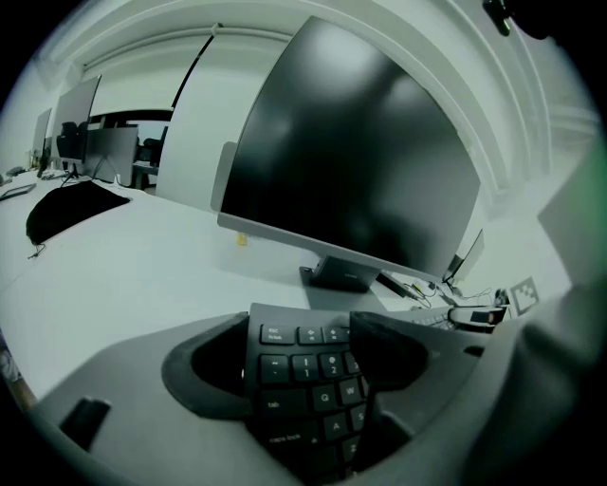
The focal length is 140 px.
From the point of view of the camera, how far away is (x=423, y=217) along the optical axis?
8.37 inches

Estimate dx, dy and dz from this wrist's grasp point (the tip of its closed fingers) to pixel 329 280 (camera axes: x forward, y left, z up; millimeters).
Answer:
(205, -50, -32)

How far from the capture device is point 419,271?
26.6 centimetres

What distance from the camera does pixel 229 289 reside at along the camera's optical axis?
0.222m

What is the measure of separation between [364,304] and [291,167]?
0.316 meters

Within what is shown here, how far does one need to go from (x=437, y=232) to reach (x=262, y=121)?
1.182 feet

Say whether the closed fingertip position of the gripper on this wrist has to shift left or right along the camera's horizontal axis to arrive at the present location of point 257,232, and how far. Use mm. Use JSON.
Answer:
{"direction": "left", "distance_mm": 63}

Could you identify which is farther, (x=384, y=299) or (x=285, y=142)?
(x=384, y=299)

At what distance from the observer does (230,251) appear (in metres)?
0.320

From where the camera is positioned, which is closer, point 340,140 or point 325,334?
point 325,334

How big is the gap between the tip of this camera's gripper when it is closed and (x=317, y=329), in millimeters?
22

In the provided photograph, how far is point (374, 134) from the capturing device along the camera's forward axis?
5.72 inches

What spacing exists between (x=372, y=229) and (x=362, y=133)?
0.424 feet

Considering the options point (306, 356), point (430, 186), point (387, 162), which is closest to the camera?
point (306, 356)

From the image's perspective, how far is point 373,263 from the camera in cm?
22.1

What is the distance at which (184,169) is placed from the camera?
0.551 metres

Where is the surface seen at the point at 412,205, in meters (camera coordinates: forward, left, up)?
(0.197, -0.175, 0.060)

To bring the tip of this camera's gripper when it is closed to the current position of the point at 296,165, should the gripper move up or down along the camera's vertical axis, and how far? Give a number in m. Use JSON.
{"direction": "up", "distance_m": 0.137}

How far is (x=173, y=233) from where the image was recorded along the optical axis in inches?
11.12

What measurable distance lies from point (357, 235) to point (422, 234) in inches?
6.04

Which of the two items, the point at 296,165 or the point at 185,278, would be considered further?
the point at 185,278

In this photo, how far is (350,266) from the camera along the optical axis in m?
0.307

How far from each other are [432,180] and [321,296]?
0.300 meters

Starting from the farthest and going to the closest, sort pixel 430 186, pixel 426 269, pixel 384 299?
pixel 384 299 → pixel 426 269 → pixel 430 186

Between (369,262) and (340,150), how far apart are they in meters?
0.169

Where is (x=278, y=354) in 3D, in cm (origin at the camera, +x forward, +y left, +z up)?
(7.2, 1.5, -6.6)

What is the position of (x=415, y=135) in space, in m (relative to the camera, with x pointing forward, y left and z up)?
(0.153, -0.169, 0.162)
